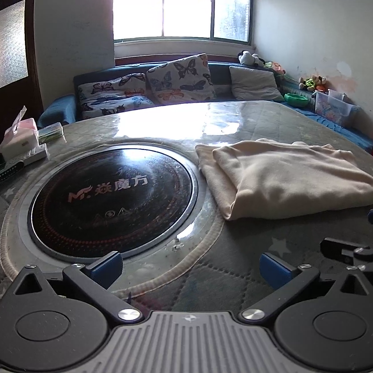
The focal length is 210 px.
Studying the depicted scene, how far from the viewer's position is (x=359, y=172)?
0.26 m

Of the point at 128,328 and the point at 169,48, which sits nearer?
the point at 128,328

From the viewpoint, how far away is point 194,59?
1822 millimetres

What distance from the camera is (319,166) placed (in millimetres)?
284

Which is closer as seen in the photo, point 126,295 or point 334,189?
point 126,295

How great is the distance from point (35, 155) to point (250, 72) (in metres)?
2.32

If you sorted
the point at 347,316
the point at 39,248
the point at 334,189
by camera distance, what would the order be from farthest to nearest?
the point at 334,189
the point at 39,248
the point at 347,316

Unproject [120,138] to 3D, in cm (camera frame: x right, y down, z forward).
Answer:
(-13.2, -9.9, 40.8)

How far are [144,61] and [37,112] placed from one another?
1272 millimetres

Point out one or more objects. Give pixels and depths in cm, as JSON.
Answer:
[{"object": "table", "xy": [248, 120], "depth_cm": 49.4}, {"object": "round hotplate", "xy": [113, 198], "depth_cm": 26.0}]

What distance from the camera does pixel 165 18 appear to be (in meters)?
2.19

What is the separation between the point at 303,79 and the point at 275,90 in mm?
428

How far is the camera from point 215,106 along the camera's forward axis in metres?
0.59

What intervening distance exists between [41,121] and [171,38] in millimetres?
2125

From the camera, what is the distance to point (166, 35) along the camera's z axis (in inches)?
92.05

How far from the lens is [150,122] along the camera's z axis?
0.48 m

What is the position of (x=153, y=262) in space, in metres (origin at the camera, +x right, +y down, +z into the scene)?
(-0.030, 0.068, 0.185)

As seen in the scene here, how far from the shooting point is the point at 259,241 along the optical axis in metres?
0.20
